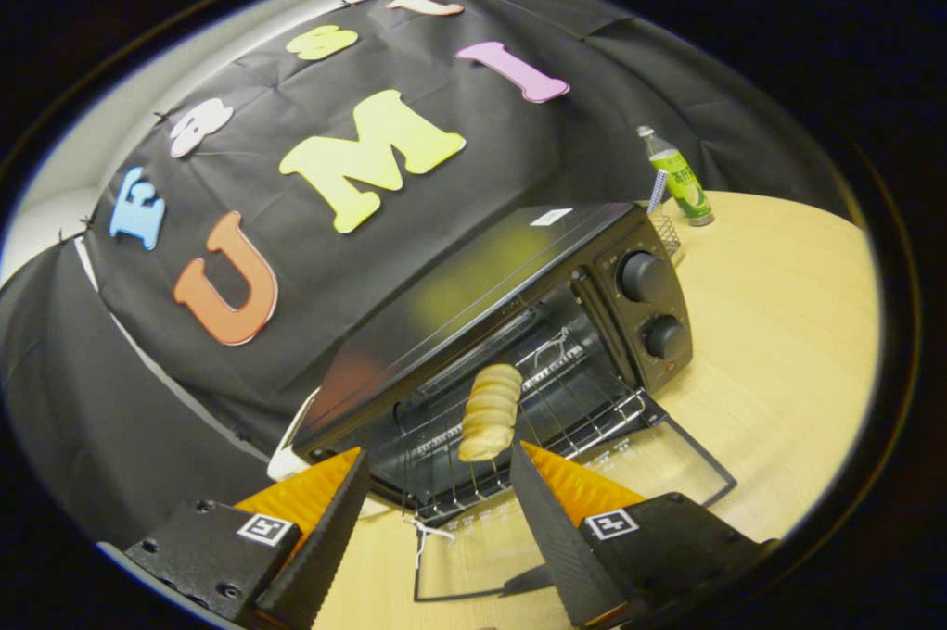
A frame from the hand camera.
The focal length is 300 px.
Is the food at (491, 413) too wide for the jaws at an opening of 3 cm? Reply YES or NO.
YES.
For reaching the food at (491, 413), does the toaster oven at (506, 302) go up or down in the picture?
Down.
